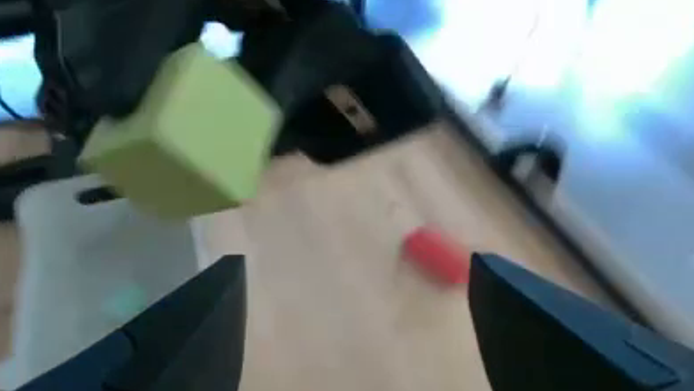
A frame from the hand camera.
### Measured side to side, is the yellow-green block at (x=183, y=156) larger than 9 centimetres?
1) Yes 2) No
2

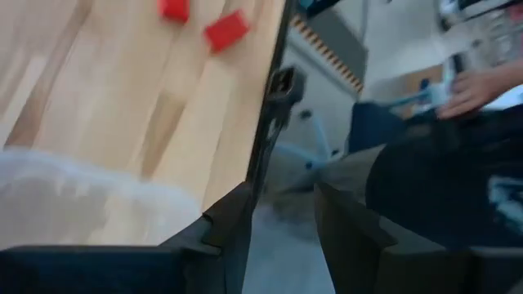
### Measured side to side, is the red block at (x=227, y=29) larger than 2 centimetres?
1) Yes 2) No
1

